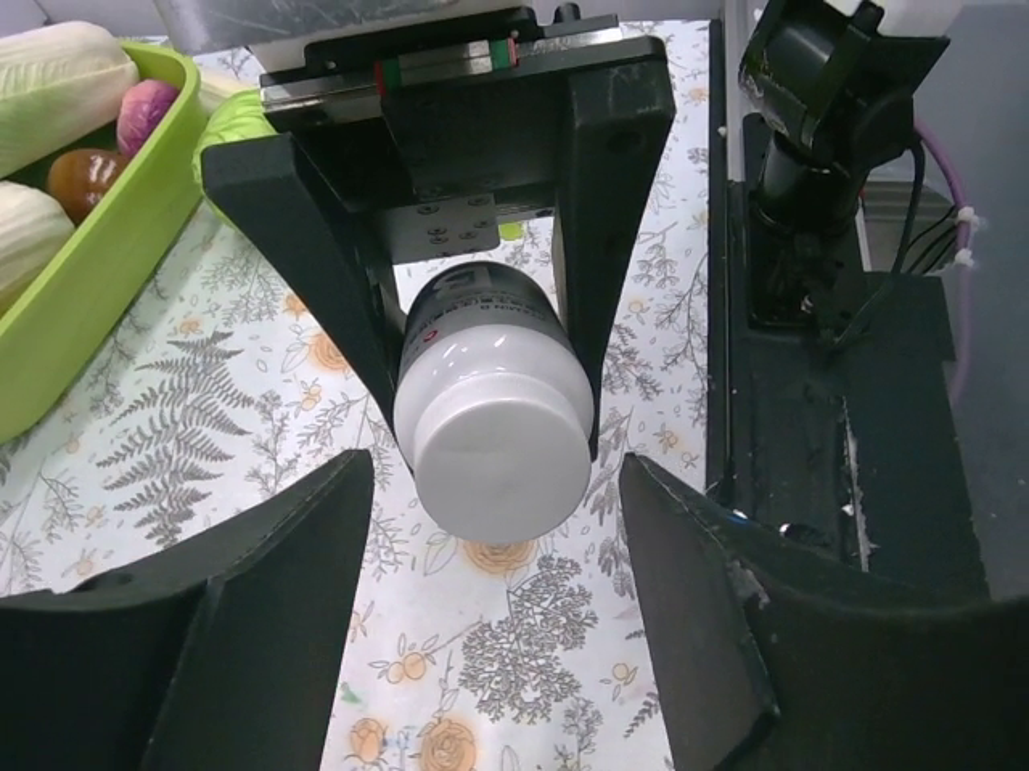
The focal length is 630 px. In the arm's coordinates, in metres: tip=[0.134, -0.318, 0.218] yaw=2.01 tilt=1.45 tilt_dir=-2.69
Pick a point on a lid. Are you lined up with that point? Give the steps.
Lid: pixel (502, 442)
Where the gripper would land, going straight down: (496, 467)
Gap right in the image ~ 0.004 m
Gap up in the image ~ -0.002 m
Image right, in the arm's axes = (cos(yaw), sin(yaw)) = (cos(2.01), sin(2.01)) = (-0.425, 0.905)
Image up, in the arm's axes = (-sin(yaw), cos(yaw)) = (-0.905, -0.425)
Move = gap right * image right + gap up * image up = 0.004 * (-0.425, 0.905) + (-0.002) * (-0.905, -0.425) = (0.000, 0.004) m
New position = tip + move = (0.134, -0.318) + (0.000, 0.004) = (0.134, -0.314) m
Distance to move = sqrt(0.000**2 + 0.004**2) = 0.004 m
Lined up (within 0.02 m)? 0.004 < 0.02, so yes
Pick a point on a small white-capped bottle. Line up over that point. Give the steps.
Small white-capped bottle: pixel (494, 397)
Where the gripper would land, going straight down: (496, 467)
Gap right in the image ~ 0.003 m
Gap up in the image ~ 0.004 m
Image right, in the arm's axes = (cos(yaw), sin(yaw)) = (cos(2.01), sin(2.01)) = (-0.425, 0.905)
Image up, in the arm's axes = (-sin(yaw), cos(yaw)) = (-0.905, -0.425)
Move = gap right * image right + gap up * image up = 0.003 * (-0.425, 0.905) + 0.004 * (-0.905, -0.425) = (-0.005, 0.001) m
New position = tip + move = (0.134, -0.318) + (-0.005, 0.001) = (0.129, -0.317) m
Distance to move = sqrt((-0.005)**2 + 0.001**2) = 0.005 m
Lined up already (within 0.02 m)? 0.005 < 0.02, so yes
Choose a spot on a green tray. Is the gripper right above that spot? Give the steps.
Green tray: pixel (69, 309)
Where the gripper would land, going straight down: (496, 467)
Gap right in the image ~ -0.294 m
Gap up in the image ~ 0.192 m
Image right, in the arm's axes = (cos(yaw), sin(yaw)) = (cos(2.01), sin(2.01)) = (-0.425, 0.905)
Image up, in the arm's axes = (-sin(yaw), cos(yaw)) = (-0.905, -0.425)
Move = gap right * image right + gap up * image up = -0.294 * (-0.425, 0.905) + 0.192 * (-0.905, -0.425) = (-0.049, -0.348) m
New position = tip + move = (0.134, -0.318) + (-0.049, -0.348) = (0.085, -0.666) m
Distance to move = sqrt((-0.049)**2 + (-0.348)**2) = 0.351 m
Lined up (within 0.02 m)? 0.351 >= 0.02, so no
